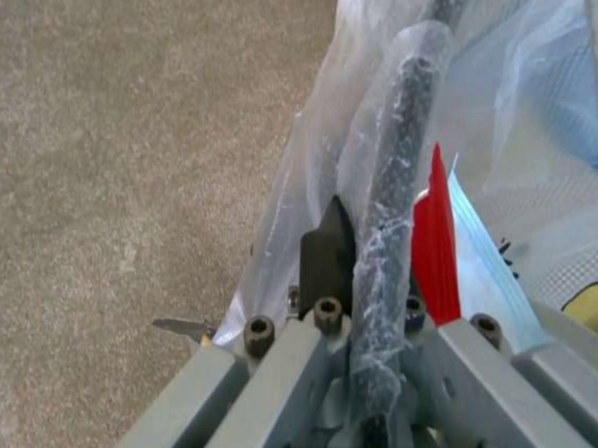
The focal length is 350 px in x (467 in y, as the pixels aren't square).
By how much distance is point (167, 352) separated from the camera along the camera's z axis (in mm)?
360

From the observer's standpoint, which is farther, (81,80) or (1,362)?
(81,80)

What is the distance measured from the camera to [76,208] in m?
0.379

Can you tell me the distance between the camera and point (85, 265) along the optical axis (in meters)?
0.364

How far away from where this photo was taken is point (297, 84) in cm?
50.8

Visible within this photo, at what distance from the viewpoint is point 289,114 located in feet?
1.604

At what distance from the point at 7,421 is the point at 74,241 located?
0.435 ft

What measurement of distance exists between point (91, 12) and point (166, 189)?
0.702ft

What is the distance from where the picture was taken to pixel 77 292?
1.166 feet

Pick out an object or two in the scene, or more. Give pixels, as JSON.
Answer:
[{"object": "red cup", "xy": [435, 252]}]

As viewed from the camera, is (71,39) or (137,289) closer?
(137,289)

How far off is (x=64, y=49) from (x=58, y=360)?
0.281 m

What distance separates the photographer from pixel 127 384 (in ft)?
1.123

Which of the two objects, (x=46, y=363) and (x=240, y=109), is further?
(x=240, y=109)

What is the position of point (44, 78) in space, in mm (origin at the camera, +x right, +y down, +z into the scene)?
(-297, -128, 412)

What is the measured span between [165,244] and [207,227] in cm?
4.8

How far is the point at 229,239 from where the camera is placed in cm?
41.3

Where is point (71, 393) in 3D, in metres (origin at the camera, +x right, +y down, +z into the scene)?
(-0.214, 0.120, 0.329)
